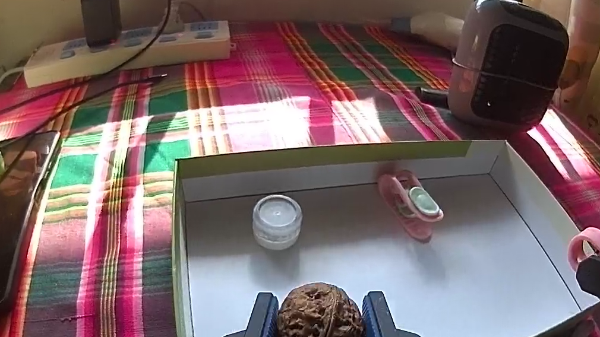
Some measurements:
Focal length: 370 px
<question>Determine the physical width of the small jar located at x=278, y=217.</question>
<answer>roughly 2.6 cm</answer>
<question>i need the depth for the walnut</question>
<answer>roughly 10.3 cm</answer>
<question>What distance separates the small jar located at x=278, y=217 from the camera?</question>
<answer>roughly 19.7 cm</answer>
